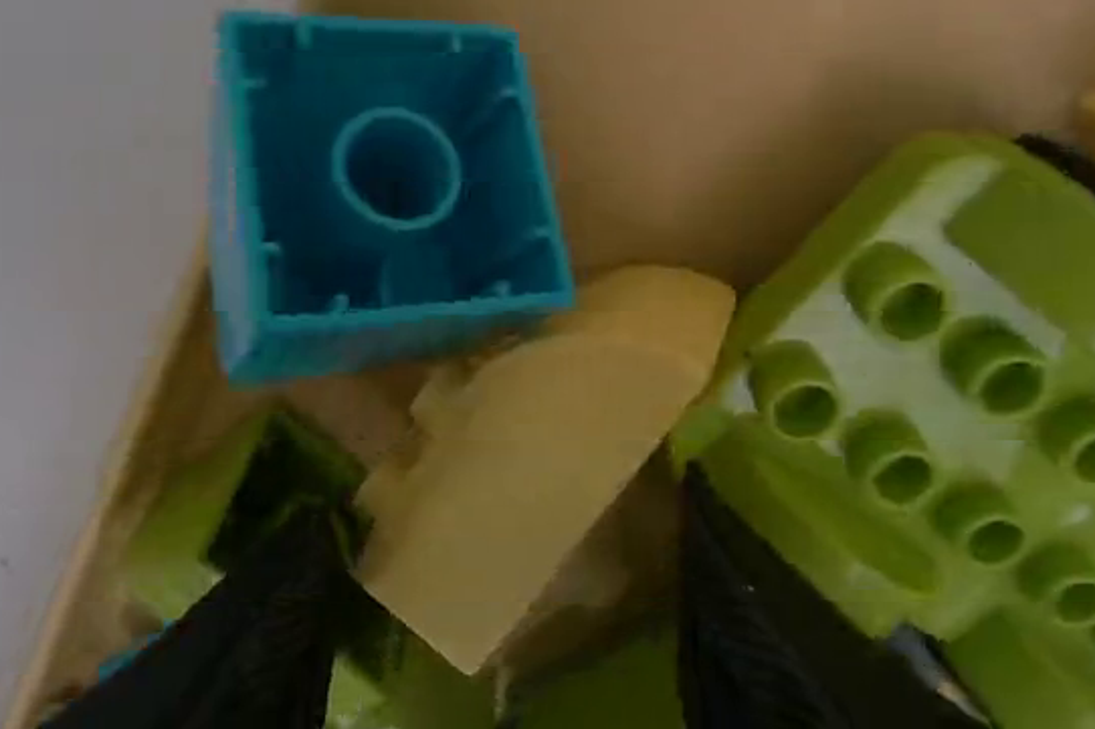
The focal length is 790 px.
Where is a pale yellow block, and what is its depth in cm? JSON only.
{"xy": [534, 439], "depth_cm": 8.7}
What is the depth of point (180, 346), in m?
0.113
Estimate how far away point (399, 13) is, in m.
0.099
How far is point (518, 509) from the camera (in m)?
0.089
